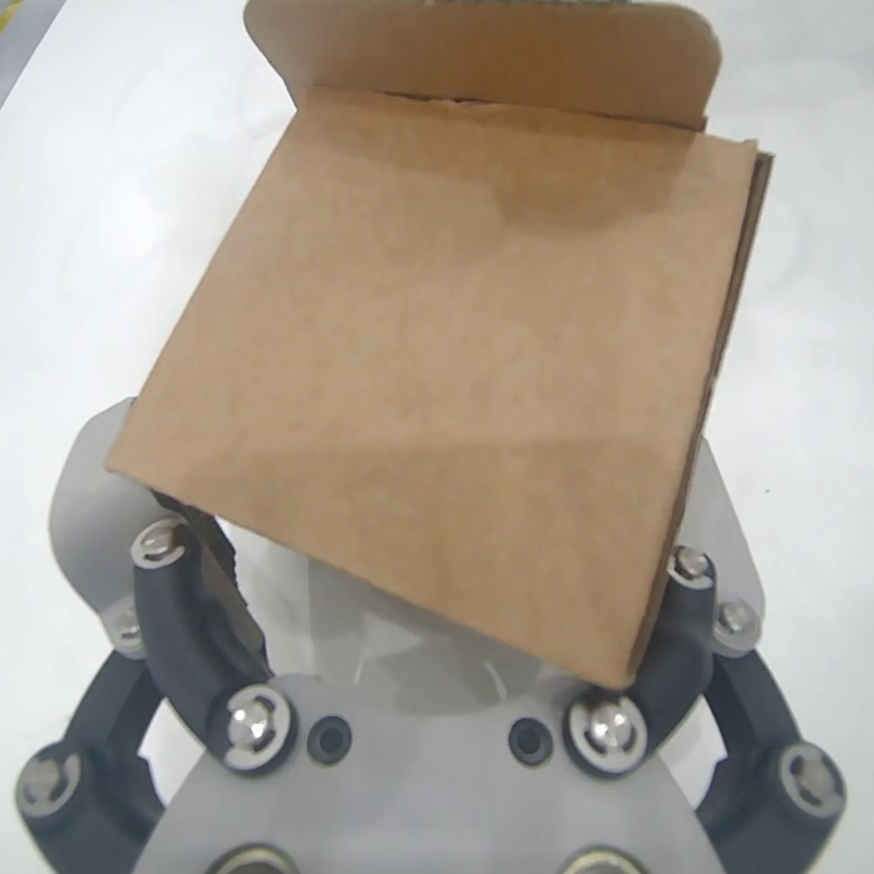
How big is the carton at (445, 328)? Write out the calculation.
True span ≈ 8.1 cm
Opposite edges: (368, 580), (546, 0)
Apparent span = √((546 − 368)² + (580 − 0)²) = 607 px
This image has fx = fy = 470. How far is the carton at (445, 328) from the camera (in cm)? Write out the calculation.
Distance from the camera = focal length × true span ÷ apparent span = 470 × 8.1 ÷ 607 = 6.3 cm
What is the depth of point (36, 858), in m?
0.111
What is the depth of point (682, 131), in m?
0.070
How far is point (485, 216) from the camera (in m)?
0.071
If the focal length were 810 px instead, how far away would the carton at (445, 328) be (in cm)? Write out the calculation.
Distance from the camera = focal length × true span ÷ apparent span = 810 × 8.1 ÷ 607 = 10.8 cm
